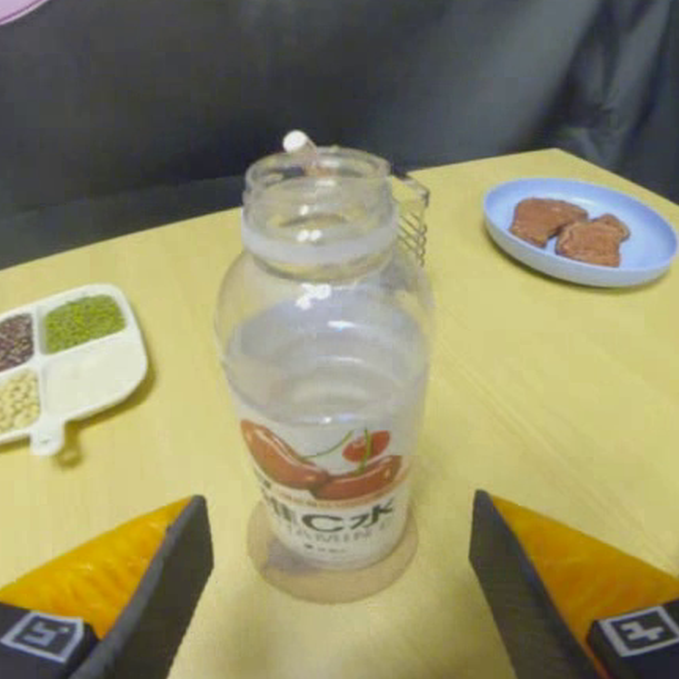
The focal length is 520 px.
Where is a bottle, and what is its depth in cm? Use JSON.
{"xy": [323, 304], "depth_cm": 11.8}
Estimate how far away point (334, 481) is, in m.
0.141
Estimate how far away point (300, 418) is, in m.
0.125
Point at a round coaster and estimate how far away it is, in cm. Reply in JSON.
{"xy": [317, 585], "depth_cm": 19.2}
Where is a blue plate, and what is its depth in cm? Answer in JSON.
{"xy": [653, 238], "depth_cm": 43.6}
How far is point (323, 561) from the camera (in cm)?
19.1
